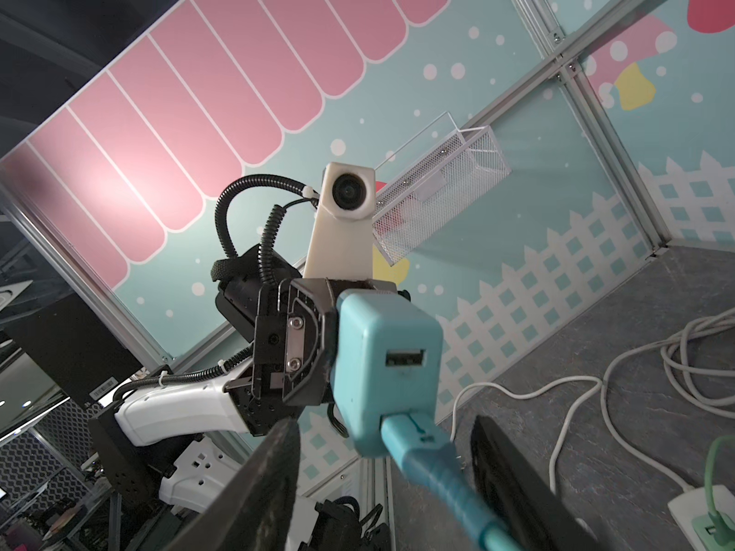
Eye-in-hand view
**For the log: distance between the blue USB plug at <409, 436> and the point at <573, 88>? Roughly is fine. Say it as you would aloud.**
seventy-four centimetres

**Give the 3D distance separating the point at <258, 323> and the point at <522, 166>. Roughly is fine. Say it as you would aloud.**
sixty-four centimetres

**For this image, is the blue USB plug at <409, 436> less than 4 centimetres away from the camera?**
no

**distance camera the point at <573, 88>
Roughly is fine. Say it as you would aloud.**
fifty-seven centimetres

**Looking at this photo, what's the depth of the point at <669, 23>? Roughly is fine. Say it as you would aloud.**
forty centimetres

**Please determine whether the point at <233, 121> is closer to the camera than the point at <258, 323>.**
no

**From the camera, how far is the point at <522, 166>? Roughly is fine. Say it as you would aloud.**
sixty-three centimetres

